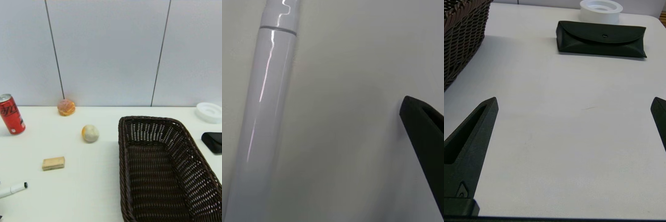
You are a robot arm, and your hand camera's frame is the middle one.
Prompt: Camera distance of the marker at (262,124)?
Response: About 12.7 centimeters.

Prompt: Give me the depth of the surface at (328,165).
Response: About 13.5 centimeters.

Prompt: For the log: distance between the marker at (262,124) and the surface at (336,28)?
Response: About 5.6 centimeters.

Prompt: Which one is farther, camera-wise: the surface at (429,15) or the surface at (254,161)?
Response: The surface at (429,15).

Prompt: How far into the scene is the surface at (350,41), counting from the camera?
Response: About 13.8 centimeters.

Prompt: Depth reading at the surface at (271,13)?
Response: About 12.7 centimeters.

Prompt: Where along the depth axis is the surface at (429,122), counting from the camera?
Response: About 10.9 centimeters.

